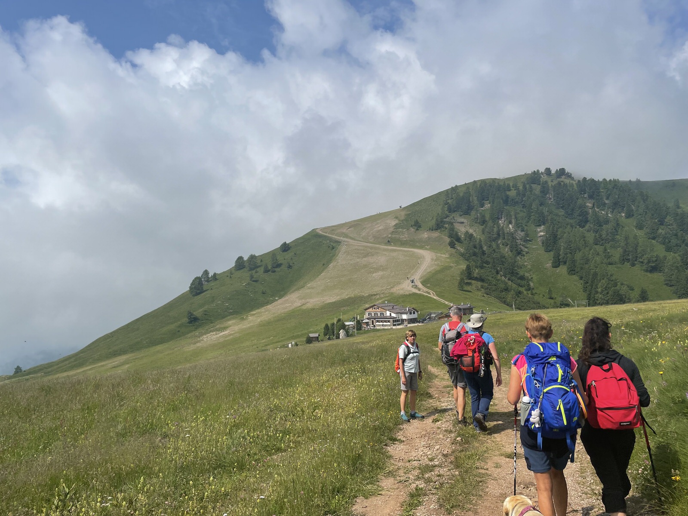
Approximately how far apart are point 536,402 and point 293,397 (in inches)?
343

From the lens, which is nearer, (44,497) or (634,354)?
(44,497)

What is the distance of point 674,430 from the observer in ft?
18.1

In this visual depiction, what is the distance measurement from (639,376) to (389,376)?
32.4 ft

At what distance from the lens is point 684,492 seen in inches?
178

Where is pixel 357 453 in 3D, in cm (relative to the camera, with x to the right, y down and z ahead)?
(26, 375, 748)

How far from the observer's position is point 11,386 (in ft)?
46.9

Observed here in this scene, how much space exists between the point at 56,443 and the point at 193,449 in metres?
3.46

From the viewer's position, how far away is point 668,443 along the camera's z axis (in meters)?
5.45

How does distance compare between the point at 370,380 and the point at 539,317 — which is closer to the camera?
the point at 539,317

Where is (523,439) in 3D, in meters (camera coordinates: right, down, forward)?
(2.23, 2.25, 4.85)

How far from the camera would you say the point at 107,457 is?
779cm

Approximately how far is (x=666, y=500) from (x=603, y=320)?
2209 millimetres

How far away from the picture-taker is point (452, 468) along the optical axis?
6918 millimetres

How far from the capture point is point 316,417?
10328mm

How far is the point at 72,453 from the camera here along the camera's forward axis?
811 cm

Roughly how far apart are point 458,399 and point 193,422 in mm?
6862

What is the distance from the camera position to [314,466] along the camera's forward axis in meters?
6.87

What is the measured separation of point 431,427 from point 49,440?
366 inches

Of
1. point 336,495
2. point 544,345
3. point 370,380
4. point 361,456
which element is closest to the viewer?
point 544,345

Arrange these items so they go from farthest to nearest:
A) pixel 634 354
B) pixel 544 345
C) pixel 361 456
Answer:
pixel 634 354, pixel 361 456, pixel 544 345

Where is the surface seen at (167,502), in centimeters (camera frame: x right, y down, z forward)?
(-287, 398, 638)
